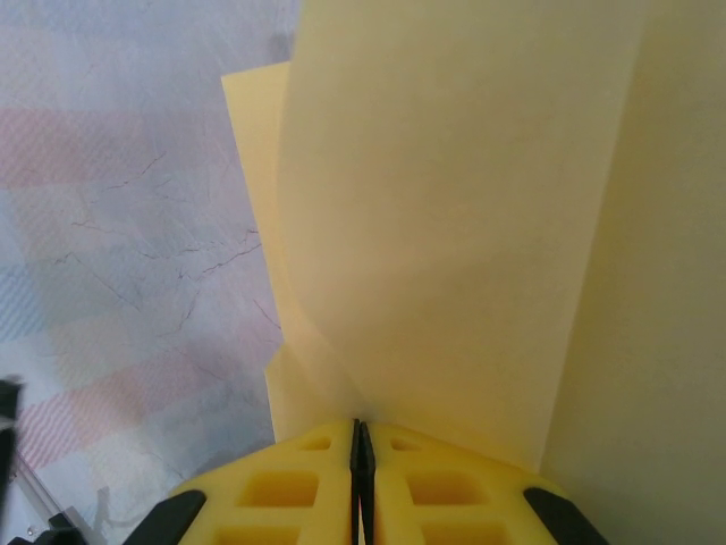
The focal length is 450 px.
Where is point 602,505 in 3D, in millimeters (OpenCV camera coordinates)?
(35, 33, 64)

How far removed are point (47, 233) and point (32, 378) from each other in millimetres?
168

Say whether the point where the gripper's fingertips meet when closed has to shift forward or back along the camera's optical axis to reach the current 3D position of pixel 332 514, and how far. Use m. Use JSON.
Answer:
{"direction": "back", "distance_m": 0.036}

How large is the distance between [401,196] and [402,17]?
25 mm

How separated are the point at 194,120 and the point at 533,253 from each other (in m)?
0.08

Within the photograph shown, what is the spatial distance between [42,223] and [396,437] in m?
0.20

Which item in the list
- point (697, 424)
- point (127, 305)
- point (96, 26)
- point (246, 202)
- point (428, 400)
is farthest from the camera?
point (127, 305)

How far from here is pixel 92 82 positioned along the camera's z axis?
133 mm

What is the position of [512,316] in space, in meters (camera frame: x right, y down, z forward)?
(0.022, 0.006, 0.063)

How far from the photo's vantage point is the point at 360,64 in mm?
68

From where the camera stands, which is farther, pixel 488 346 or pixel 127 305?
pixel 127 305

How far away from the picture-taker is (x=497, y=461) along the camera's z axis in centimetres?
7.1

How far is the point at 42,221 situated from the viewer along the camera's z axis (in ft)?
0.66

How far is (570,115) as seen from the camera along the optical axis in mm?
52

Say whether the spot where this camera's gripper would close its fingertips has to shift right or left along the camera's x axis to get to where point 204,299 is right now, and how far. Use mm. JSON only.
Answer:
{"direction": "left", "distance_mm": 44}

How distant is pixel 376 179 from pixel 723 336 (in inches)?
1.93

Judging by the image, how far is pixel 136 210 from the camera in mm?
136

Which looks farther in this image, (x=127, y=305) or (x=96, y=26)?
(x=127, y=305)

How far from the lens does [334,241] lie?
0.264ft

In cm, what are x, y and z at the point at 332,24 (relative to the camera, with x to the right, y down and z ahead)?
(-0.4, -4.0, 7.1)

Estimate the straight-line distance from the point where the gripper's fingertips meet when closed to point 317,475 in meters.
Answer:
0.03

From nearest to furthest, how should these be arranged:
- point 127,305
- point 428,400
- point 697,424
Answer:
point 697,424, point 428,400, point 127,305

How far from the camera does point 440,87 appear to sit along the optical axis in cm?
6.1

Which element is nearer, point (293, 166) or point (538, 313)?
point (538, 313)

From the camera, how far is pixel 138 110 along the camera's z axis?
0.392 ft

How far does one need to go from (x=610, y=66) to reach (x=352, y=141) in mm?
37

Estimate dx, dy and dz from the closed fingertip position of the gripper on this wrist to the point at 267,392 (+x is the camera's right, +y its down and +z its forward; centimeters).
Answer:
(-2.5, -0.5, 2.2)
